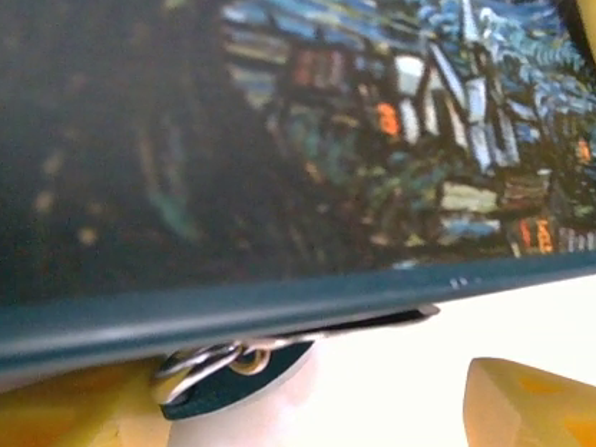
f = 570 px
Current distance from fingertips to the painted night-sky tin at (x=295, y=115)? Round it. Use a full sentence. The painted night-sky tin at (x=295, y=115) is located 6 centimeters from the end effector's fingertips.
